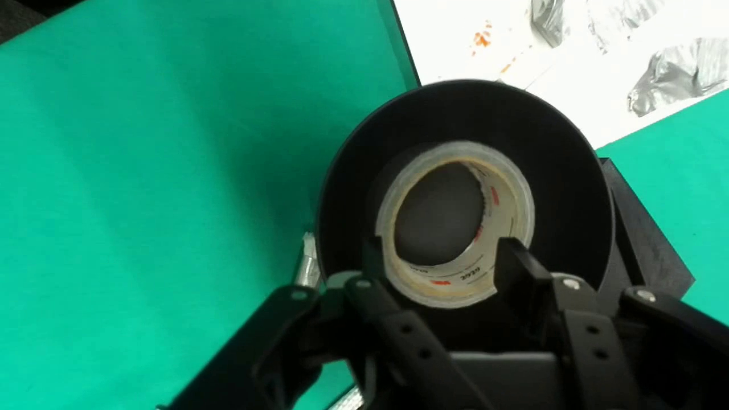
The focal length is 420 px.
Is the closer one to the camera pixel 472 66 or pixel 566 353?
pixel 566 353

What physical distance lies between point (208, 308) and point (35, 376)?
4.27 inches

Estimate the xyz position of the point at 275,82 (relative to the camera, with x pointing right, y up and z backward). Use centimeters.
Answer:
(-5.7, 7.9, -26.3)

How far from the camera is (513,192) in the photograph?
0.22m

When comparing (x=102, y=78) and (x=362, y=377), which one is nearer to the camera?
(x=362, y=377)

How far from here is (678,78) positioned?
320 mm

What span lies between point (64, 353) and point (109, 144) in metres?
0.13

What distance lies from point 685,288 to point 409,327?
0.37m

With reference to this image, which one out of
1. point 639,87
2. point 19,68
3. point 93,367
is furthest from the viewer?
point 639,87

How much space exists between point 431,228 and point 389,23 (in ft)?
0.44

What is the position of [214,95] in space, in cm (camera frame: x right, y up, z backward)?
(-9.3, 6.8, -25.6)

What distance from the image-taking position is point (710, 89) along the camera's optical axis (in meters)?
0.33

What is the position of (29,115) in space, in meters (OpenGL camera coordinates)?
(-0.191, 0.052, -0.237)

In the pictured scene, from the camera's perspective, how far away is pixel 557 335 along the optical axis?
106 mm

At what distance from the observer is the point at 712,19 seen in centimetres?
31.6

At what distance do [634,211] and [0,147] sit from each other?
0.43 meters

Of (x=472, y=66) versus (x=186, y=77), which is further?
(x=472, y=66)

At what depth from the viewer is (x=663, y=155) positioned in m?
0.33

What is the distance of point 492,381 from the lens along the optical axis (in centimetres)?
8.8

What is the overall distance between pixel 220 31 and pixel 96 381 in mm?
234

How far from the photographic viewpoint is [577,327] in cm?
9.7

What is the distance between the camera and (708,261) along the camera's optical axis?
0.36m

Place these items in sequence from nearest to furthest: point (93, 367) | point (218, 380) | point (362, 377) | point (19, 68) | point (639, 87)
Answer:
point (218, 380) → point (362, 377) → point (19, 68) → point (93, 367) → point (639, 87)
